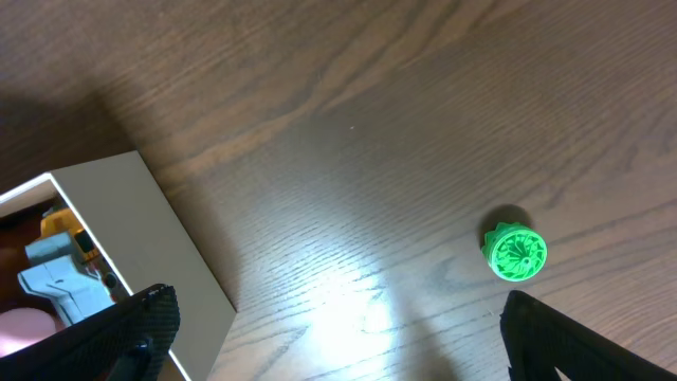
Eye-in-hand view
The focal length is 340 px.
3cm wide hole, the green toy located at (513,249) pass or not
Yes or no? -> No.
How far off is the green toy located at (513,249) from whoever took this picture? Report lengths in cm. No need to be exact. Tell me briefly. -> Close to 31cm.
